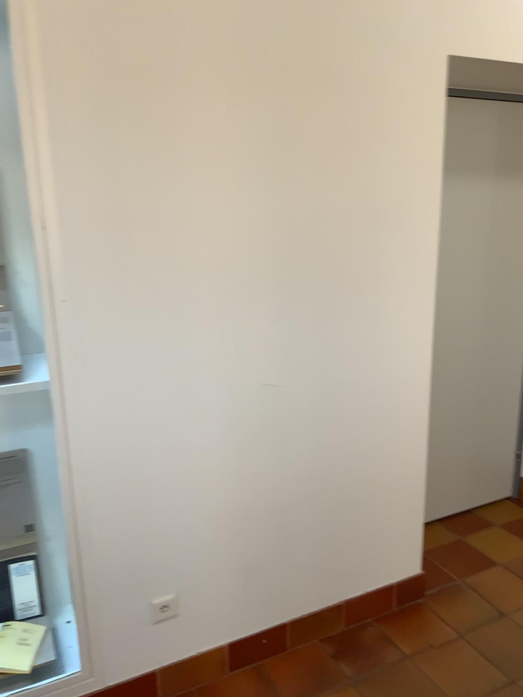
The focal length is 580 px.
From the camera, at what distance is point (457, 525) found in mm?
2979

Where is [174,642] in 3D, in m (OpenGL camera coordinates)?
(-0.29, -1.02, -1.96)

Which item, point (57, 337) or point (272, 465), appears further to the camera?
point (272, 465)

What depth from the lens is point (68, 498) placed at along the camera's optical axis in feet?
5.57

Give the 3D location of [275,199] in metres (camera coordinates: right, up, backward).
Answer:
(0.05, 0.45, -1.81)

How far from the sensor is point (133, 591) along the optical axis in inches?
73.0

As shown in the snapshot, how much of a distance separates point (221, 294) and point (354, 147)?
67 cm

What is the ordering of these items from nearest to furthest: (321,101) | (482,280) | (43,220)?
(43,220)
(321,101)
(482,280)

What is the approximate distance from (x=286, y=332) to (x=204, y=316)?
0.30 m

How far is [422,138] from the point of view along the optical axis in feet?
6.63

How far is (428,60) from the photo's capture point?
199cm

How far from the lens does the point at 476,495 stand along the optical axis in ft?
10.4

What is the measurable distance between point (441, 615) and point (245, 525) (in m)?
0.95

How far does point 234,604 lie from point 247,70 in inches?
69.6

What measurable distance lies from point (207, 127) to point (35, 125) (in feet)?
1.54

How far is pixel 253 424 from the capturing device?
1.94 metres

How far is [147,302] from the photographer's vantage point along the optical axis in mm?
1688

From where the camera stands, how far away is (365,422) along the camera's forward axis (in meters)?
2.16

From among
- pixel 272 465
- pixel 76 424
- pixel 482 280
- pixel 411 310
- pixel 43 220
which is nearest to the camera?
pixel 43 220

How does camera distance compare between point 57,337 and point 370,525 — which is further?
point 370,525

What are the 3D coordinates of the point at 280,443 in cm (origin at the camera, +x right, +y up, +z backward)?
(7, -36, -200)

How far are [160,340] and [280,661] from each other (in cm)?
127

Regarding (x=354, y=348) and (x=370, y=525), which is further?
(x=370, y=525)
